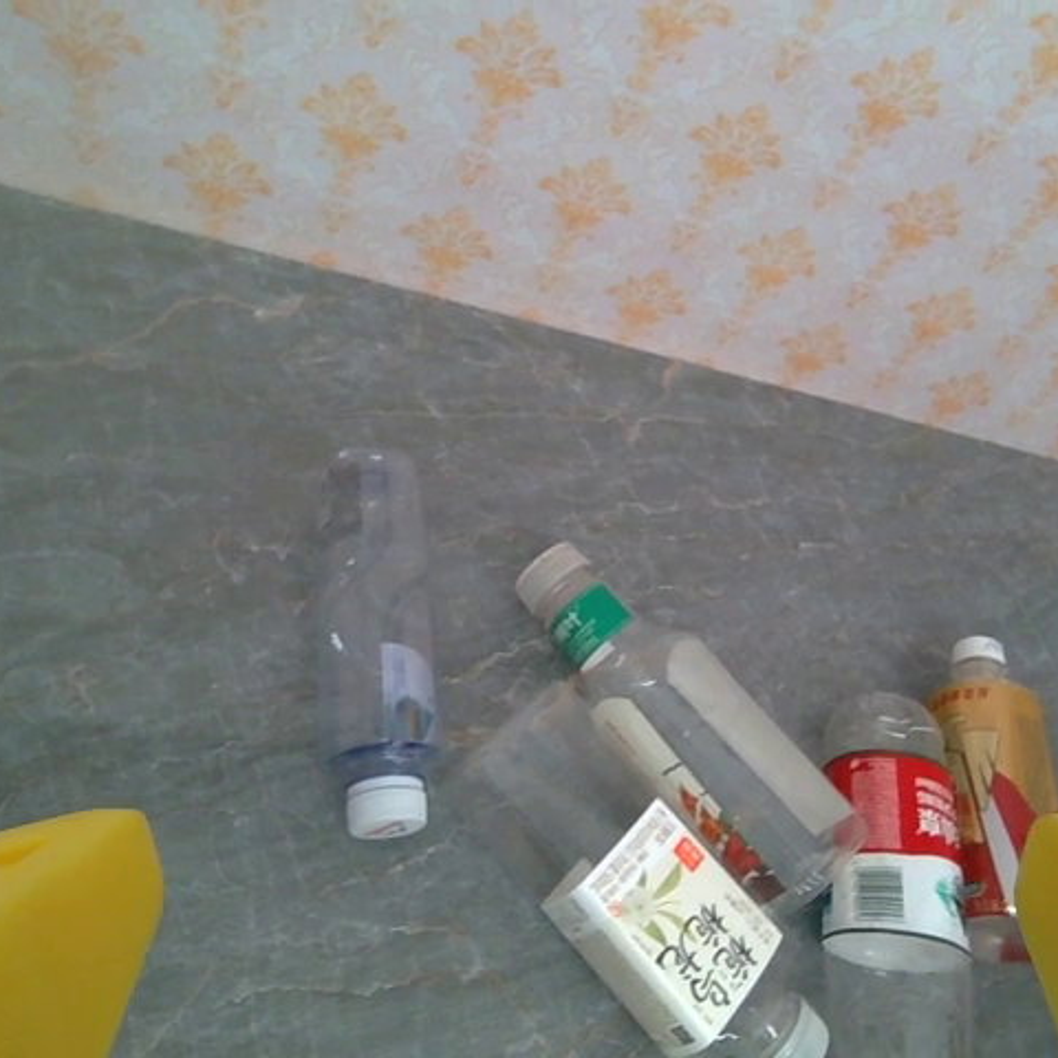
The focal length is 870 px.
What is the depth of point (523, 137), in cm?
50.5
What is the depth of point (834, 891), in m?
0.42
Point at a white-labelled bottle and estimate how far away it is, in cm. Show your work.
Pixel: (613, 865)
Edge pixels: (585, 960), (707, 851)
Span in the image = √((707 − 585)² + (960 − 851)²) = 164 px
Real span ≈ 6.9 cm
Distance = focal length × real span / span in the image = 870 × 6.9 / 164 = 36.6 cm
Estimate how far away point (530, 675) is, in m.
0.45
